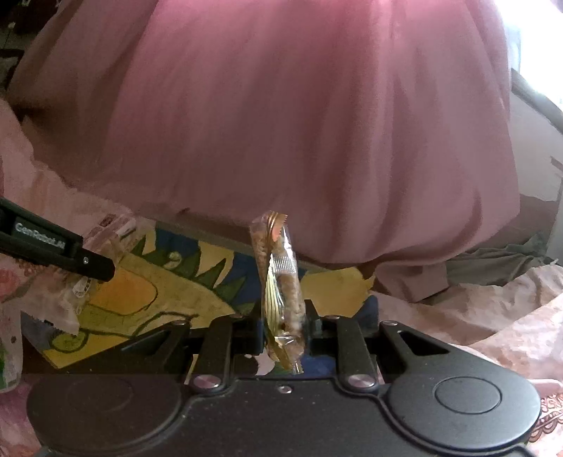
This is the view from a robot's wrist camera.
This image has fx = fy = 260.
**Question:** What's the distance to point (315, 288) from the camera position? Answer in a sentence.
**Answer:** The depth of point (315, 288) is 32.2 centimetres.

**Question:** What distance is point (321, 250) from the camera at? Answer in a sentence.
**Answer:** The distance from the camera to point (321, 250) is 43.9 centimetres.

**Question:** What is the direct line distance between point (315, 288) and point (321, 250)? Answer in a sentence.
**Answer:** The Euclidean distance from point (315, 288) to point (321, 250) measures 12.6 centimetres.

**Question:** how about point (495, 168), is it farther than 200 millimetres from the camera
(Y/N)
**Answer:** Y

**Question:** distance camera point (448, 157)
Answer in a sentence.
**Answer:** Relative to the camera, point (448, 157) sits at a depth of 32.9 centimetres.

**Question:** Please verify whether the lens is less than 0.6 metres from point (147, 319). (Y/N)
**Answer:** Y

